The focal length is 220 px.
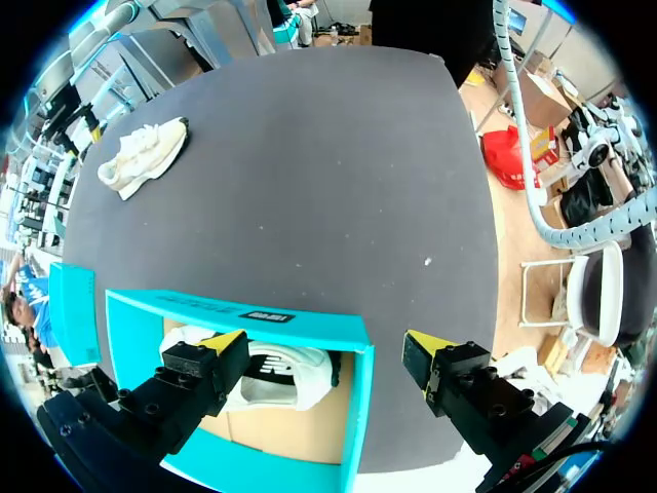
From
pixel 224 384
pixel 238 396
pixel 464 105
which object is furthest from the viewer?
pixel 464 105

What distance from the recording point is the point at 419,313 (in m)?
0.284

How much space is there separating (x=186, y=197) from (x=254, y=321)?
309mm

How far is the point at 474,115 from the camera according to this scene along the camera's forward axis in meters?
1.148

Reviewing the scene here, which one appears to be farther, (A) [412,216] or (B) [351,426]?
(A) [412,216]

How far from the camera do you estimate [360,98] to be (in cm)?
34.5

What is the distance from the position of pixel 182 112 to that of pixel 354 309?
64.2 centimetres

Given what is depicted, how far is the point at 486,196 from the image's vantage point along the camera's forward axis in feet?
0.971

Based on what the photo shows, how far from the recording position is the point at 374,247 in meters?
0.304

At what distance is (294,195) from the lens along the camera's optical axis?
0.327 meters

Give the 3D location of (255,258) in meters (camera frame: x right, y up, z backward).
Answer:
(-0.109, -0.010, -0.319)

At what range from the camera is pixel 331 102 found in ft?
1.148

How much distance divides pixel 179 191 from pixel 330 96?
14.19 inches

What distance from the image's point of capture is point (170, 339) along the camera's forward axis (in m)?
0.245

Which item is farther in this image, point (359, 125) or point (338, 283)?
point (359, 125)

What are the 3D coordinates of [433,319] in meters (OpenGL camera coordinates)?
(0.157, -0.100, -0.281)

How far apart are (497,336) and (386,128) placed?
4.248 feet

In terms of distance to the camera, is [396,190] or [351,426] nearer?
[351,426]

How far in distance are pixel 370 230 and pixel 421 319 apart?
15.1cm

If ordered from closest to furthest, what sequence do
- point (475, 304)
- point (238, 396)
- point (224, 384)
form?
point (224, 384) → point (238, 396) → point (475, 304)

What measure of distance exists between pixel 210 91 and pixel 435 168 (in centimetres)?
57.6

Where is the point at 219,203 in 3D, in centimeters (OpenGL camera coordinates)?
(-18.8, 8.3, -34.0)

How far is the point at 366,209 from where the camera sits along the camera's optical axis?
313 millimetres
